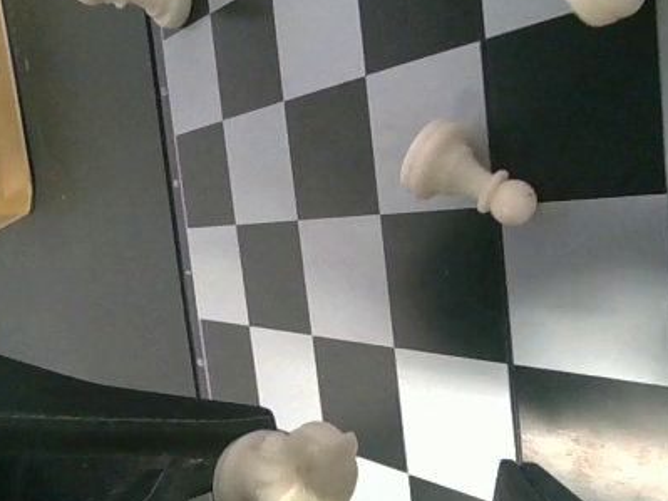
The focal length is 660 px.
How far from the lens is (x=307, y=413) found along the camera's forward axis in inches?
7.32

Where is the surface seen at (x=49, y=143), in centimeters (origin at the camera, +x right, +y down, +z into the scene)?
(-16.4, -6.2, 37.4)

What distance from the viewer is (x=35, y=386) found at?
10.9cm

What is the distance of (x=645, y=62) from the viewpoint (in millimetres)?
103

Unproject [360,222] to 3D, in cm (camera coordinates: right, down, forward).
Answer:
(0.6, -0.7, 15.7)

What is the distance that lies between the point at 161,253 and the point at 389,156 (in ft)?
0.523

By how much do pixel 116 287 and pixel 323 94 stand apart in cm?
20.3

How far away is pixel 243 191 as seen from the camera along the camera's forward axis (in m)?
0.195

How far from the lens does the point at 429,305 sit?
0.473 ft

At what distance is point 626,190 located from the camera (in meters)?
0.108

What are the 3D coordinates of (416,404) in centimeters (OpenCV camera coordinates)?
(1.9, 3.6, 15.2)

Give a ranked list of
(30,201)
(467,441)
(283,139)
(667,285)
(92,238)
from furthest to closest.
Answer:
(30,201)
(92,238)
(283,139)
(467,441)
(667,285)

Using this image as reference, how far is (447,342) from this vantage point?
0.142 meters

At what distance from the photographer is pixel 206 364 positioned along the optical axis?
0.228 metres

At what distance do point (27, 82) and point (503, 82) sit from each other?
13.66 inches

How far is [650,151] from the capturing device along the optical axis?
0.104 meters

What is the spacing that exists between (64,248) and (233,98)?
23.2 centimetres

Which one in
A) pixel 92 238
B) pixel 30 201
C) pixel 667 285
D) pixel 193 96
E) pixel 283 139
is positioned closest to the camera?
pixel 667 285

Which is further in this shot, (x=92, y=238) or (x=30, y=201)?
(x=30, y=201)

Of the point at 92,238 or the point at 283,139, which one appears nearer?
the point at 283,139

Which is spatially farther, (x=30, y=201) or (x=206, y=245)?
(x=30, y=201)

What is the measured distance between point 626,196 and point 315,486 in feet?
0.224

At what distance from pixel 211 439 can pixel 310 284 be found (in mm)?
66
